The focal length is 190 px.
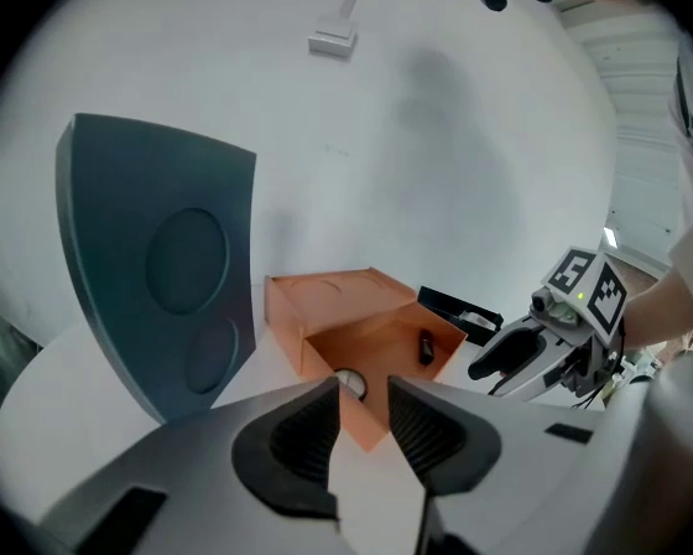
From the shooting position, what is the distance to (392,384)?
91mm

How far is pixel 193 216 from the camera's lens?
0.11 meters

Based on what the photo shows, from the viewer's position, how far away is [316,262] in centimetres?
44.2

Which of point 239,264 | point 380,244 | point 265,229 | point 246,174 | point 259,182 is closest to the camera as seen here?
point 246,174

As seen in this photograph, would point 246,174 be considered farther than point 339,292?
No

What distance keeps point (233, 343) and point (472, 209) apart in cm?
59.2

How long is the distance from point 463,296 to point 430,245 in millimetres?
238

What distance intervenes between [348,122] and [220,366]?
18.40 inches

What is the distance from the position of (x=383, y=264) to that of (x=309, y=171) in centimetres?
27.5

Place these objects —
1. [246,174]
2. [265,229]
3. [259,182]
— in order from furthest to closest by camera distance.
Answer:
[265,229] > [259,182] > [246,174]

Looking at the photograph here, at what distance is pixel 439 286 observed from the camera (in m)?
0.52

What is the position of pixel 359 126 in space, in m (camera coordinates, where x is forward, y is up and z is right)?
(0.337, 0.319, 0.022)

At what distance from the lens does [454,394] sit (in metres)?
0.06

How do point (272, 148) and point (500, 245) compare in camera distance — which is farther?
point (500, 245)

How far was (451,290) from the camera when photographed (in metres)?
0.53

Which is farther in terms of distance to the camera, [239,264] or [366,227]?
[366,227]

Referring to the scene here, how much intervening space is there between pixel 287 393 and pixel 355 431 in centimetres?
12.7

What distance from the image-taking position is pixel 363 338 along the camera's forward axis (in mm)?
299

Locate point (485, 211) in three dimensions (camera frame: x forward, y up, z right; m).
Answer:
(0.439, 0.195, 0.392)

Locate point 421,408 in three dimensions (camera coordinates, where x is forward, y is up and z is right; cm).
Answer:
(6.2, -5.3, 3.0)

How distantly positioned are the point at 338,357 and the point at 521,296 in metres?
0.81

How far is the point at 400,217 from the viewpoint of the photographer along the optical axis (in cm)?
42.7

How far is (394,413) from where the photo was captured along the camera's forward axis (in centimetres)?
8.7
